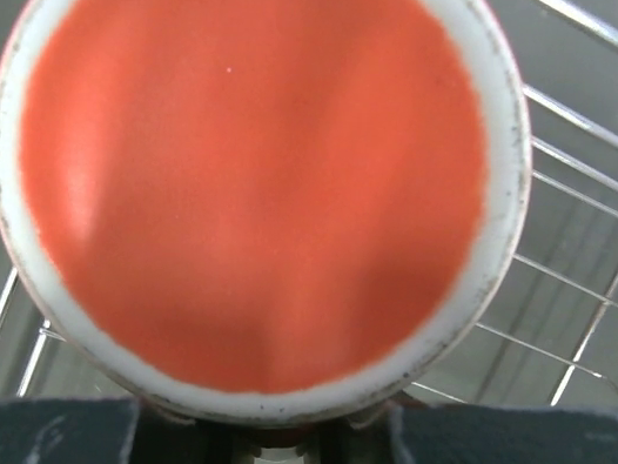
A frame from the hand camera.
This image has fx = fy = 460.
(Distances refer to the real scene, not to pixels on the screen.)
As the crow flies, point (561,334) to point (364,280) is 7 inches.
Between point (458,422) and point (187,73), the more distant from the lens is point (187,73).
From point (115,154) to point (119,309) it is 1 inch.
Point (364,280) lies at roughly 3 inches from the camera.
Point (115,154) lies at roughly 3 inches from the camera.
